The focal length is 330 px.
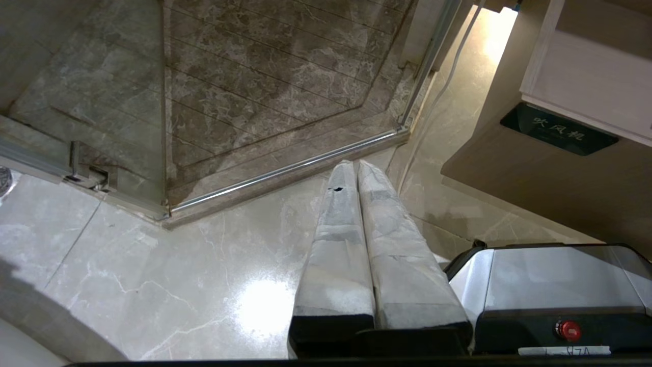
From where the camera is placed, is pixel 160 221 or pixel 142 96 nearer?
pixel 160 221

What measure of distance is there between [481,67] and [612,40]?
0.300 metres

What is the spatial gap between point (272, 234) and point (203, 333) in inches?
8.16

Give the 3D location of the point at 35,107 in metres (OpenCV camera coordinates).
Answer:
(-0.573, -0.164, 0.676)

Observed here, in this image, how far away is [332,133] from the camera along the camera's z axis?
686 mm

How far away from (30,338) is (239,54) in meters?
0.652

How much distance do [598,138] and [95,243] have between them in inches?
29.75

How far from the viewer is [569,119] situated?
280mm

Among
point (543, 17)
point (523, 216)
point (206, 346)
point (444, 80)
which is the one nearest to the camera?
point (543, 17)

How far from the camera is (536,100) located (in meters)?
0.281

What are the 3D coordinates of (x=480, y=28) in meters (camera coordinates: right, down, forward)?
(0.398, -0.392, 0.802)

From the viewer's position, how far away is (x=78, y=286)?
0.597 metres

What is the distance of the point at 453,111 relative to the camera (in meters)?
0.733

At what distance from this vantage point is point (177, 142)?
66.8 cm

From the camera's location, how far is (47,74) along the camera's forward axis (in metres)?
0.697

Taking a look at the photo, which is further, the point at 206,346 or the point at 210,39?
the point at 210,39

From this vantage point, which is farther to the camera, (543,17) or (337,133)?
(337,133)

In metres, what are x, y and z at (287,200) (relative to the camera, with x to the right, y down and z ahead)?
(-0.063, 0.024, 0.655)

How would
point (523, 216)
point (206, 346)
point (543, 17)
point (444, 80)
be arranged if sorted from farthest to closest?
point (444, 80) > point (523, 216) > point (206, 346) > point (543, 17)

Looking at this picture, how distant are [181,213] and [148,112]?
0.234 m

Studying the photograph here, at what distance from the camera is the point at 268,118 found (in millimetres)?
693

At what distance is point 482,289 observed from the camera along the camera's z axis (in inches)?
16.01

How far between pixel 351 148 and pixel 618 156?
1.400ft
